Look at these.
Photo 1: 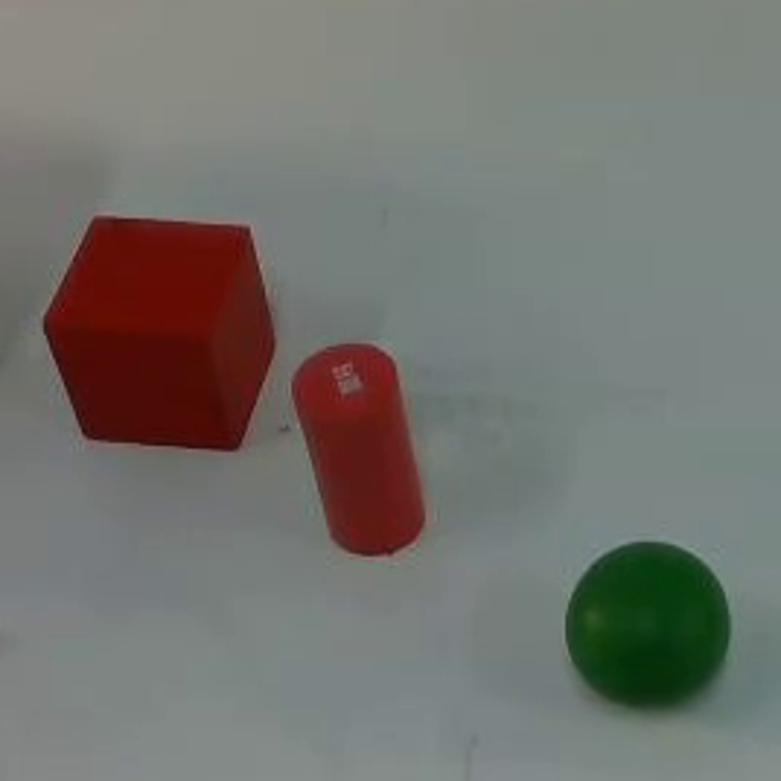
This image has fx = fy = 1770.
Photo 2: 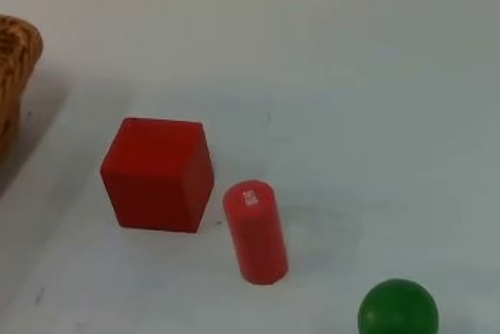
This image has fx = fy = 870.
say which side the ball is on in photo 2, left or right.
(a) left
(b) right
(b) right
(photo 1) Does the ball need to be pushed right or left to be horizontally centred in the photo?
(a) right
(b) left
(b) left
